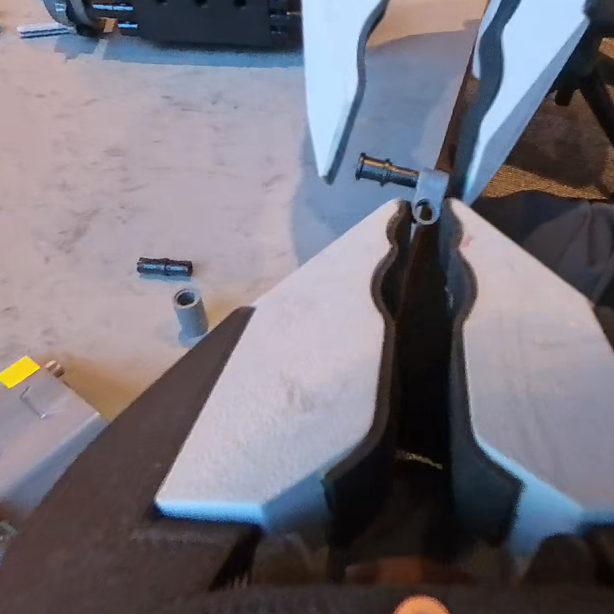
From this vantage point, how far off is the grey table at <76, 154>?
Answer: Seen from the camera, the grey table at <76, 154> lies at a depth of 22.5 cm.
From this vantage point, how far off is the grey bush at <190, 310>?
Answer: Seen from the camera, the grey bush at <190, 310> lies at a depth of 16.7 cm.
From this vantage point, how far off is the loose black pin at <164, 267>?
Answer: Seen from the camera, the loose black pin at <164, 267> lies at a depth of 18.8 cm.
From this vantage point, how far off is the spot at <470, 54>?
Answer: Seen from the camera, the spot at <470, 54> lies at a depth of 26.9 cm.
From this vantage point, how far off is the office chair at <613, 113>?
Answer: Seen from the camera, the office chair at <613, 113> lies at a depth of 105.3 cm.
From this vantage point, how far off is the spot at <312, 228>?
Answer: Seen from the camera, the spot at <312, 228> lies at a depth of 20.2 cm.
